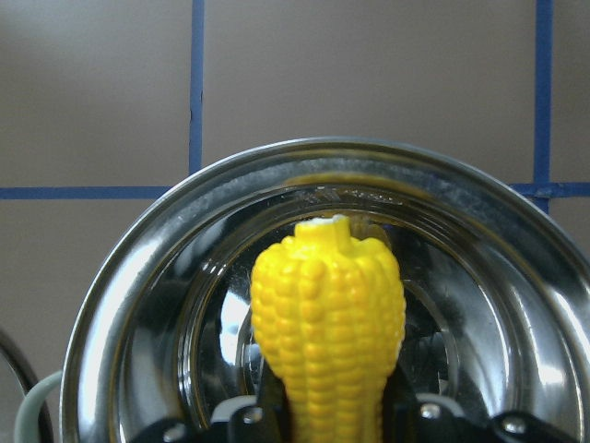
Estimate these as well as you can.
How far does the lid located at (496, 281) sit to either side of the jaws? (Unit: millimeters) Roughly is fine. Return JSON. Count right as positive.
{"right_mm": 78}

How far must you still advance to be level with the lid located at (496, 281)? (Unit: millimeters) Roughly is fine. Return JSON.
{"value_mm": 37}

